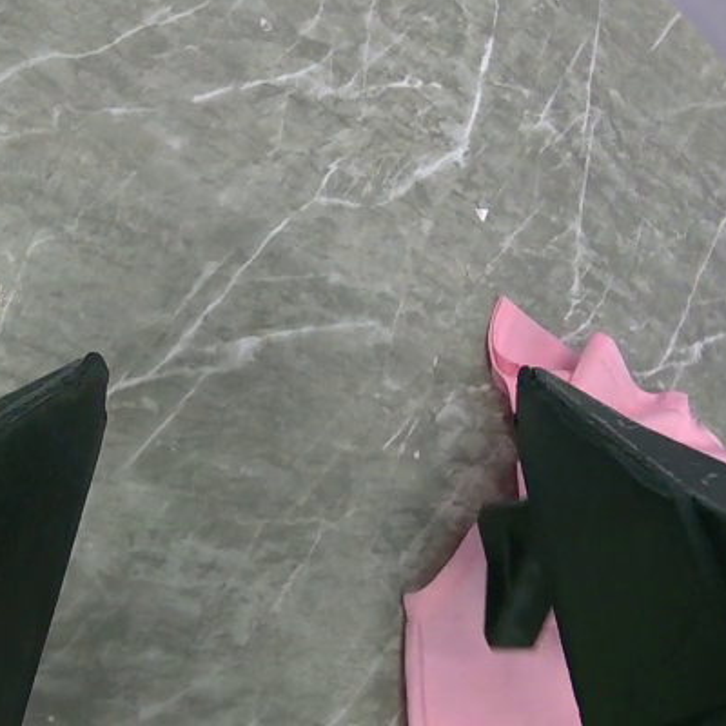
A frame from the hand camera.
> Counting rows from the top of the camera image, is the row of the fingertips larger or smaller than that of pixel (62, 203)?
larger
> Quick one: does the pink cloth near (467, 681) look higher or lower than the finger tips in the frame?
lower
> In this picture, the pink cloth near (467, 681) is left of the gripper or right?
right
